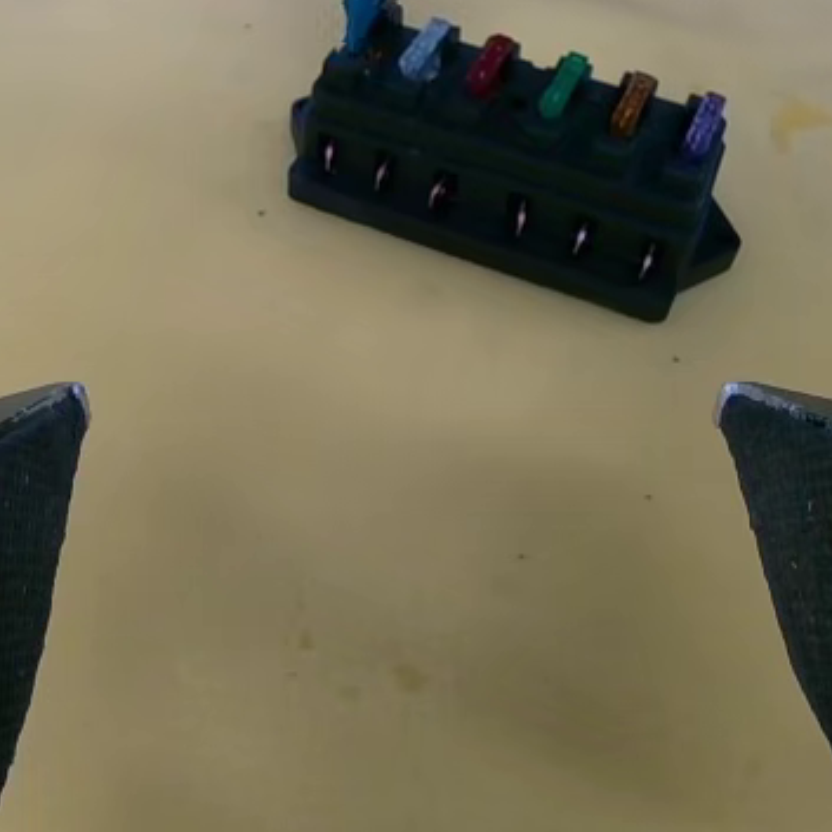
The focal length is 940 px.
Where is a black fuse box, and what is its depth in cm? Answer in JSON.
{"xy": [580, 203], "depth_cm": 20.5}
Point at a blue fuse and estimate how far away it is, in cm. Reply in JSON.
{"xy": [423, 55], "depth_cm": 21.0}
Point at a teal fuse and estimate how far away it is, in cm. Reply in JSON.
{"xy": [576, 67], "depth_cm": 20.5}
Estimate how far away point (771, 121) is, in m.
0.256
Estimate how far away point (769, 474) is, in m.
0.095
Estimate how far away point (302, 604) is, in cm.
15.4
